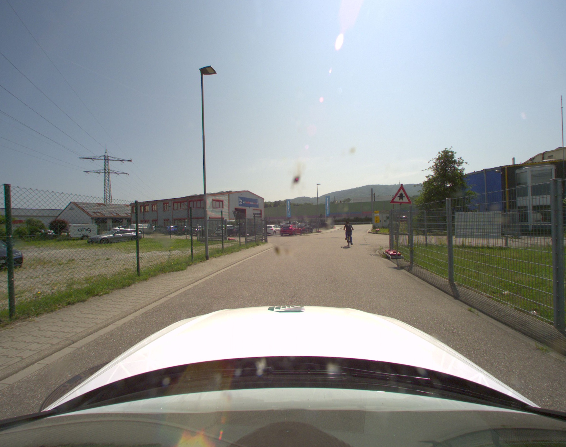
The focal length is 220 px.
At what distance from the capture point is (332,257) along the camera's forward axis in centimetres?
946

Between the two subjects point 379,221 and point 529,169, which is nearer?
point 529,169

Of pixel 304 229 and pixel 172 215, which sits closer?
pixel 304 229

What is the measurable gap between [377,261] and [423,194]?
80.0ft

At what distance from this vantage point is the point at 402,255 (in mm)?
9156

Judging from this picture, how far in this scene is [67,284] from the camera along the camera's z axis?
285 inches

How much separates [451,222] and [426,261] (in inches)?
80.9

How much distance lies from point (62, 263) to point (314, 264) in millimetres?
12777

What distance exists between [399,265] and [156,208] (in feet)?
157

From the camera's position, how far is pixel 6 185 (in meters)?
3.36

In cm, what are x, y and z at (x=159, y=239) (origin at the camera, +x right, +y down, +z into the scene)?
(-1347, 171, 2408)

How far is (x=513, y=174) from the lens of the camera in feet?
70.8

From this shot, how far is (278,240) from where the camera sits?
19.4m

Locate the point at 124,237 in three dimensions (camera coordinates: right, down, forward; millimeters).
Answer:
(-16868, 1440, 23459)

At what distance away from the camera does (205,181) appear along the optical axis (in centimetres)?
899

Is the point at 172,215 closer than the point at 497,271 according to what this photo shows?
No

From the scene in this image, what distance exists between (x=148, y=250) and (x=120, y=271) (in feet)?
26.6

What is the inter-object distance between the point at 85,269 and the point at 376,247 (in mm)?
14546

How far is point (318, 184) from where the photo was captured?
35.0 meters

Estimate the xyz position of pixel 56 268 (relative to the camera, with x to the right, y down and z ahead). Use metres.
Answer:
(-10.39, 2.03, 10.13)

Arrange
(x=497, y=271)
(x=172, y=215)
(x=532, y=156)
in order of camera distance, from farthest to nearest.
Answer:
(x=172, y=215) > (x=532, y=156) > (x=497, y=271)

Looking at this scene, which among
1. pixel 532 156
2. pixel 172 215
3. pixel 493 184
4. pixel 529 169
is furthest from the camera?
pixel 172 215

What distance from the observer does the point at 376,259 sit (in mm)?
9073
